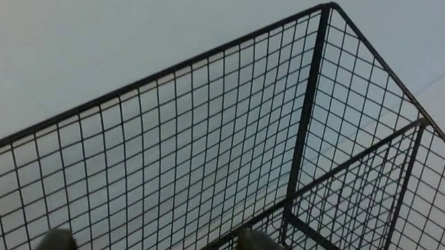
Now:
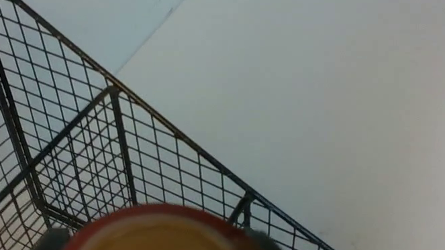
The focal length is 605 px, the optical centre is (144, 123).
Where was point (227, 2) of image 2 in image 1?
out of view
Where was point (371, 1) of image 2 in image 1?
out of view
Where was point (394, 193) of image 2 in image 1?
out of view
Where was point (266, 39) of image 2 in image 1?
out of view
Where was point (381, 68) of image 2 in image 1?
out of view
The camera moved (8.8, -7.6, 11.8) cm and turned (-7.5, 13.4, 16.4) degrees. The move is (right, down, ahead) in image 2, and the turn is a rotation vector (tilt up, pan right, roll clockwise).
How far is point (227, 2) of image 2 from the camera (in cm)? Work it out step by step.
In image 1: out of view, so can't triangulate
Estimated depth ≈ 72.7 cm
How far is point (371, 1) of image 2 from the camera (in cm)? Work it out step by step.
In image 1: out of view, so can't triangulate
Estimated depth ≈ 70.4 cm
